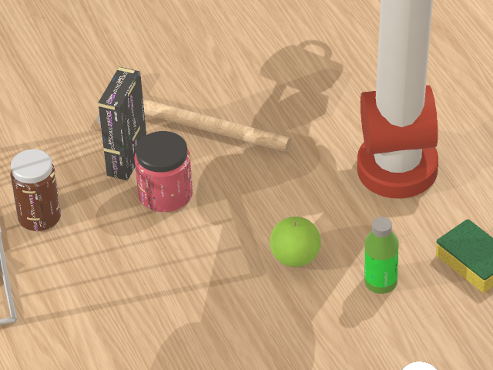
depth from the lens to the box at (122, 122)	3.3 metres.
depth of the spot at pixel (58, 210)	3.3 metres.
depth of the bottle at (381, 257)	3.1 metres.
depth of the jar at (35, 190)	3.2 metres.
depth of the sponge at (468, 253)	3.2 metres.
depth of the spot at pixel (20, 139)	3.4 metres.
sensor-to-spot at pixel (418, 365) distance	2.9 metres.
